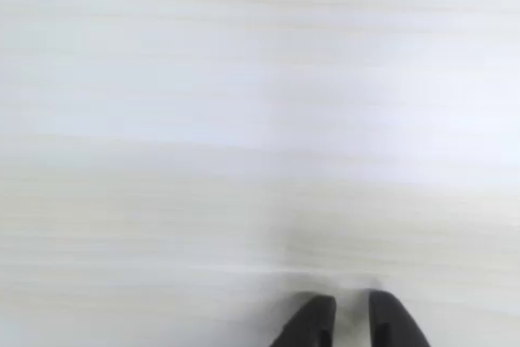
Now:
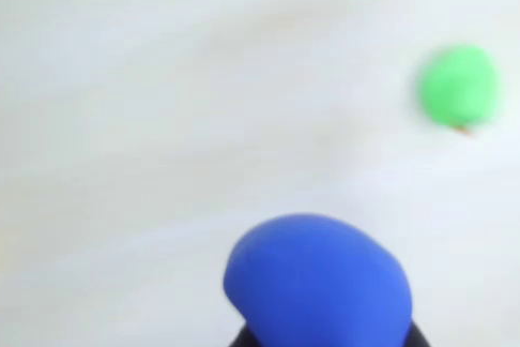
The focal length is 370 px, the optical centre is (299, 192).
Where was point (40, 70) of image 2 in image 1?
out of view
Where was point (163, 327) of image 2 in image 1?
out of view
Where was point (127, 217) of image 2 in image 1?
out of view
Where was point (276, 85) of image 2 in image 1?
out of view
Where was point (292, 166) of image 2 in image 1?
out of view
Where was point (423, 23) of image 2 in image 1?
out of view
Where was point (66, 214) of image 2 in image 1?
out of view
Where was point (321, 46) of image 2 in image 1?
out of view
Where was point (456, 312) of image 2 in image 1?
out of view
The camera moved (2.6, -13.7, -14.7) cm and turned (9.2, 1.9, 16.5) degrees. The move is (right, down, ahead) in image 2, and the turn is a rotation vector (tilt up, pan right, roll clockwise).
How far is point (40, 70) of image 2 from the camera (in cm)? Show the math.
In image 1: out of view, so can't triangulate
Depth by eye ≈ 30.9 cm
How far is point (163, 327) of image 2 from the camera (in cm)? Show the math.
In image 1: out of view, so can't triangulate
Depth by eye ≈ 27.8 cm
